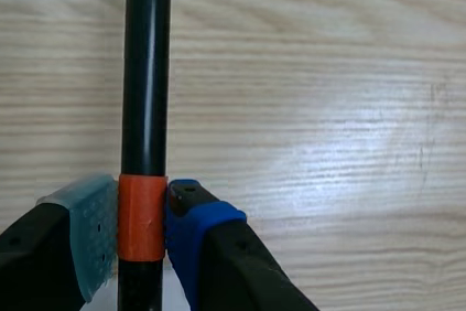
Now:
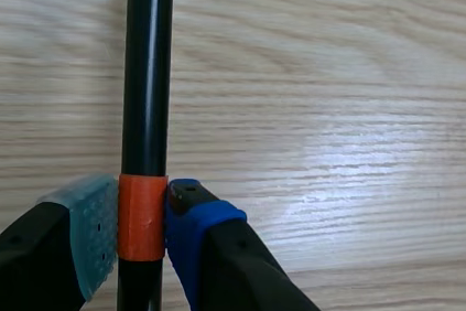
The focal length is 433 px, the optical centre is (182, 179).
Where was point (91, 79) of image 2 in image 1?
[93, 36]
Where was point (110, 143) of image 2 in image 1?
[111, 95]
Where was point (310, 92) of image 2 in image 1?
[300, 50]
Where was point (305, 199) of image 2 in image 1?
[294, 151]
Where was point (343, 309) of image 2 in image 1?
[327, 254]
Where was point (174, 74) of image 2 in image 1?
[173, 35]
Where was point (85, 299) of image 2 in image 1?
on the gripper
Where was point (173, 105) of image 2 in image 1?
[172, 61]
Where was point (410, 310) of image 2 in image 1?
[392, 258]
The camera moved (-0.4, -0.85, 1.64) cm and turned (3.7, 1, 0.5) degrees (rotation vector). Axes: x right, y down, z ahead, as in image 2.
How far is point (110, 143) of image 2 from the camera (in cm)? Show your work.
In image 1: (111, 95)
Lens distortion: small
With the camera's turn undone = (111, 95) rotated by (-3.7, -1, -0.5) degrees = (103, 124)
Parallax in y = 124 - 143 = -19 px
Pixels from centre = 124 - 179 = -55 px
Depth = (focal length · move down - pixels from centre · move ahead) / parallax = (433 · (-0.85) - (-55) · 1.64) / (-19) = (-368.05 - (-90.2)) / (-19) = -277.85 / (-19) = 14.6 cm
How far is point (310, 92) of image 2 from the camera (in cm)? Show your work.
In image 1: (300, 50)
Lens distortion: small
With the camera's turn undone = (300, 50) rotated by (-3.7, -1, -0.5) degrees = (289, 79)
Parallax in x = 289 - 310 = -21 px
Pixels from centre = 289 - 182 = 107 px
Depth = (focal length · move right - pixels from centre · move ahead) / parallax = (433 · (-0.4) - 107 · 1.64) / (-21) = (-173.2 - 175.48) / (-21) = -348.68 / (-21) = 16.6 cm
